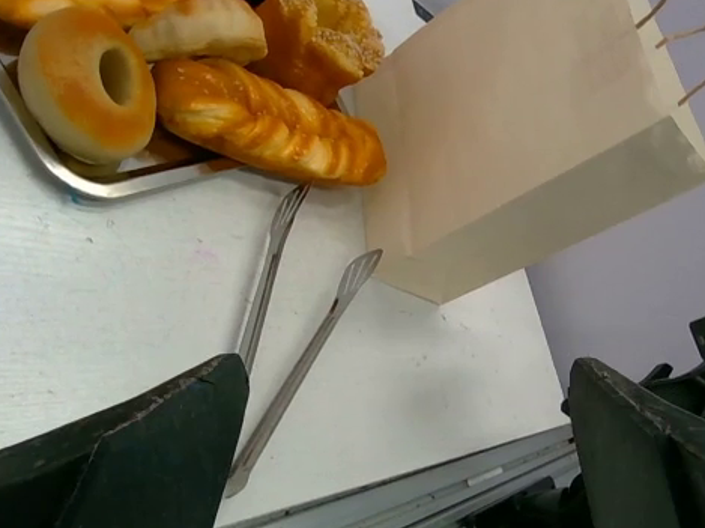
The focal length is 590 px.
Of the left or right border of the picture, which does the bag located at (532, 116) sit nearer to? right
Once the photo is flipped top to bottom, which side of the frame holds the donut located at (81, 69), left or right? left
